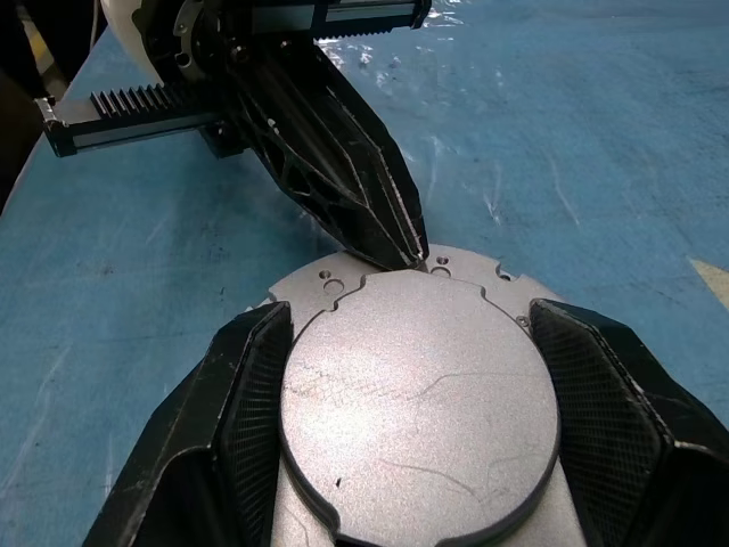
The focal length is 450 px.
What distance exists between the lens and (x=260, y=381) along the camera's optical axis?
0.08 m

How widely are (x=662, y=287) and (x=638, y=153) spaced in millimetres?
72

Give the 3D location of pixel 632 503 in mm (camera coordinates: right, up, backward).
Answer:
(38, -31, -63)

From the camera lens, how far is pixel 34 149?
0.19 m

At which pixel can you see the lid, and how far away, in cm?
[420, 399], 8.0 cm

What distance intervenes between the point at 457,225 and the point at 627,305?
62 millimetres

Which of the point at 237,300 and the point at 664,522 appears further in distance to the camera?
the point at 237,300

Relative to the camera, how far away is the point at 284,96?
112 mm

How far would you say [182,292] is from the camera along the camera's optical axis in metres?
0.15

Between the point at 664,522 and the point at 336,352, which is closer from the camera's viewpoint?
the point at 664,522

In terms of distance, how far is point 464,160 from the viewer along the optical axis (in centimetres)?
18.9

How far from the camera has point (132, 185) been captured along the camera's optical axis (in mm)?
176

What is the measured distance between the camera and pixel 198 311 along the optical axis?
0.465 feet

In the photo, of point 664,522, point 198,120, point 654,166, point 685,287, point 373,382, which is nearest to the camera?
point 664,522

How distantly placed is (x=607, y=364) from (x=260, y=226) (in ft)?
0.40

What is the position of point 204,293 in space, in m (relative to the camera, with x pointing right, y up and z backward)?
(-0.050, -0.005, -0.146)

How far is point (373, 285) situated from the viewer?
10.1cm

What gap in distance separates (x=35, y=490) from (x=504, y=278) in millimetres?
127
